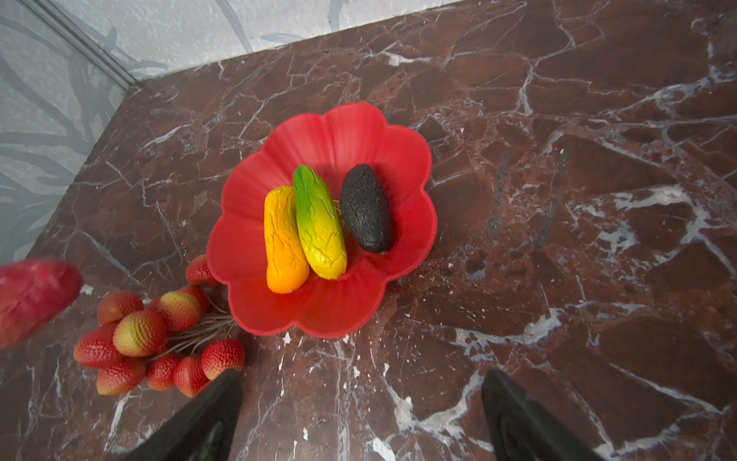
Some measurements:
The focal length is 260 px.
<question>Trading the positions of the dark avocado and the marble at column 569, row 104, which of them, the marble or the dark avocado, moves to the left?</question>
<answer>the marble</answer>
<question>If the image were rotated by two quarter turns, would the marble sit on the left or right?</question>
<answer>left</answer>
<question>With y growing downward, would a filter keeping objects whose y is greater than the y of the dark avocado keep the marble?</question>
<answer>no</answer>
